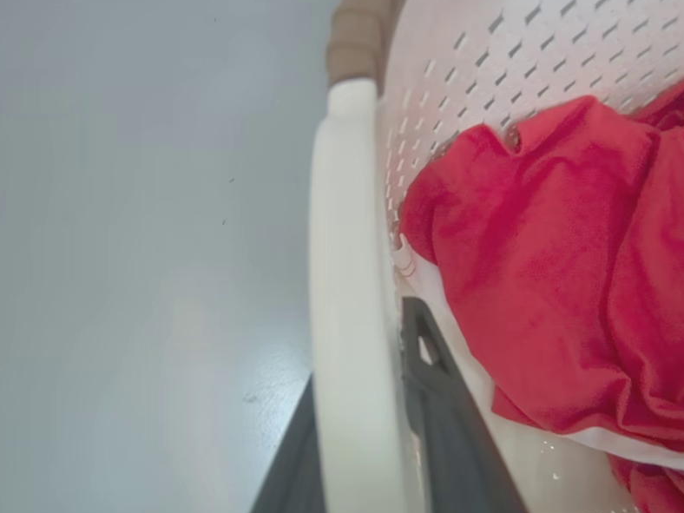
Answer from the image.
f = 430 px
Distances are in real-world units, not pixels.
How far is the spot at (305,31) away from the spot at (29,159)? In the real scene, the spot at (305,31) and the spot at (29,159) are separated by 22.1 cm, point to point.
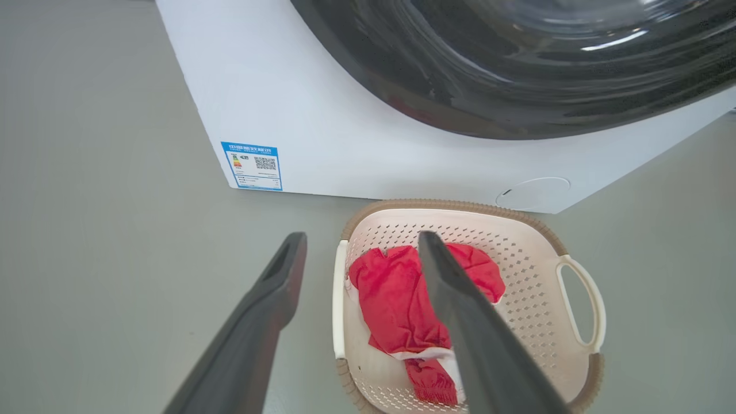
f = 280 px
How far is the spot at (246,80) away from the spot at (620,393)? In the real scene, the spot at (246,80) and the spot at (620,393) are separated by 74.2 cm, point to point.
